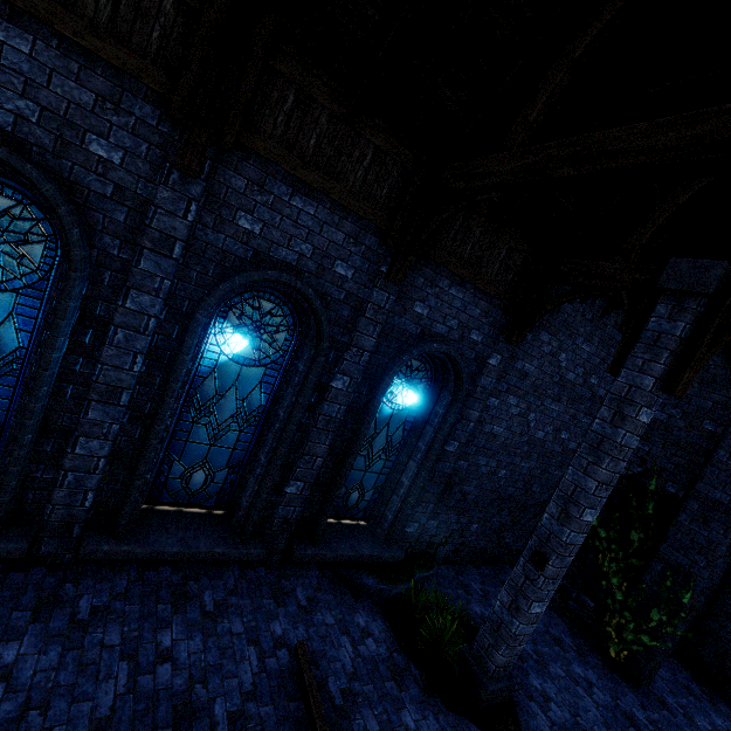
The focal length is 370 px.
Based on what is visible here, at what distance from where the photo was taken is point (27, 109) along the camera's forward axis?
3564 millimetres

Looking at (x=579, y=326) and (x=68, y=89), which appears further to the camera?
(x=579, y=326)

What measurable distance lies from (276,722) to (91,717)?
1.90 meters

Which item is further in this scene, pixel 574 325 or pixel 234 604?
pixel 574 325

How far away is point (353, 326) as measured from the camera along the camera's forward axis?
584cm

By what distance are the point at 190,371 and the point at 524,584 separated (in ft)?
18.6

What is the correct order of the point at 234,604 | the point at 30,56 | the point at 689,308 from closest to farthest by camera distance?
the point at 30,56 → the point at 689,308 → the point at 234,604

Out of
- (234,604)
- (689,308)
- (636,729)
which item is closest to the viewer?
(689,308)

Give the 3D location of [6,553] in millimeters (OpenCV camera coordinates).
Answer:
(-4165, 2185, 4336)

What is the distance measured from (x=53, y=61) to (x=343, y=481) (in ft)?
20.3

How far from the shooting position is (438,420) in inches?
284

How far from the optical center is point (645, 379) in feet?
16.5

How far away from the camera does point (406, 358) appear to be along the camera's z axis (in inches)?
243

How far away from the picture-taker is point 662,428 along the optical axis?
28.5ft

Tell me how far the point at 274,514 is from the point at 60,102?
587 cm

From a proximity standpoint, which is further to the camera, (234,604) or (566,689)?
(566,689)

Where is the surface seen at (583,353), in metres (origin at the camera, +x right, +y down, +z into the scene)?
(5.07, -0.27, 8.72)

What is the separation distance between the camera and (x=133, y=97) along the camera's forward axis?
387cm

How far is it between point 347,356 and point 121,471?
3.49 metres

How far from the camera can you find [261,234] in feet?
15.8

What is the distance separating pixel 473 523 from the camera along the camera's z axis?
351 inches

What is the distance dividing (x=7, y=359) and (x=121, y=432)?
147 cm

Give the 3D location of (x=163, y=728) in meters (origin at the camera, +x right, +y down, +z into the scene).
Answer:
(-2.07, 3.72, 3.83)
